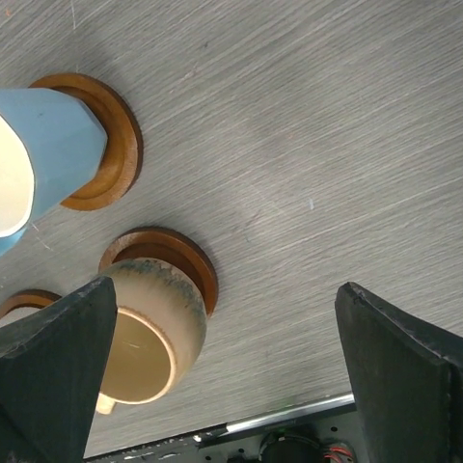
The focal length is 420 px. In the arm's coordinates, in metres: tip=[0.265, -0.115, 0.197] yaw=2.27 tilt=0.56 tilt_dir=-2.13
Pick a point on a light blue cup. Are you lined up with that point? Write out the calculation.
Light blue cup: pixel (4, 147)
Spot straight below the gripper: (274, 179)
Gap right in the picture ≈ -0.137 m
Gap up in the picture ≈ 0.036 m
Picture right, in the arm's axes = (cos(yaw), sin(yaw)) = (cos(2.27), sin(2.27)) = (-0.644, 0.765)
Picture up, in the arm's axes = (-sin(yaw), cos(yaw)) = (-0.765, -0.644)
Move = gap right × picture right + gap up × picture up = -0.137 × (-0.644, 0.765) + 0.036 × (-0.765, -0.644) = (0.061, -0.128) m
New position = tip + move = (0.265, -0.115) + (0.061, -0.128) = (0.326, -0.243) m
Length of the move = √(0.061² + (-0.128)²) = 0.142 m
Lined up (within 0.02 m)? 0.142 ≥ 0.02, so no
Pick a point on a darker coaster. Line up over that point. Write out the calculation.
Darker coaster: pixel (32, 298)
Spot straight below the gripper: (274, 179)
Gap right in the picture ≈ -0.229 m
Gap up in the picture ≈ -0.125 m
Picture right, in the arm's axes = (cos(yaw), sin(yaw)) = (cos(2.27), sin(2.27)) = (-0.644, 0.765)
Picture up, in the arm's axes = (-sin(yaw), cos(yaw)) = (-0.765, -0.644)
Move = gap right × picture right + gap up × picture up = -0.229 × (-0.644, 0.765) + (-0.125) × (-0.765, -0.644) = (0.243, -0.095) m
New position = tip + move = (0.265, -0.115) + (0.243, -0.095) = (0.508, -0.210) m
Length of the move = √(0.243² + (-0.095)²) = 0.261 m
Already lined up (within 0.02 m)? 0.261 ≥ 0.02, so no
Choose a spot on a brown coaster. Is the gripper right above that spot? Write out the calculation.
Brown coaster: pixel (106, 188)
Spot straight below the gripper: (274, 179)
Gap right in the picture ≈ -0.135 m
Gap up in the picture ≈ -0.011 m
Picture right, in the arm's axes = (cos(yaw), sin(yaw)) = (cos(2.27), sin(2.27)) = (-0.644, 0.765)
Picture up, in the arm's axes = (-sin(yaw), cos(yaw)) = (-0.765, -0.644)
Move = gap right × picture right + gap up × picture up = -0.135 × (-0.644, 0.765) + (-0.011) × (-0.765, -0.644) = (0.095, -0.096) m
New position = tip + move = (0.265, -0.115) + (0.095, -0.096) = (0.360, -0.211) m
Length of the move = √(0.095² + (-0.096)²) = 0.135 m
Lined up (within 0.02 m)? 0.135 ≥ 0.02, so no
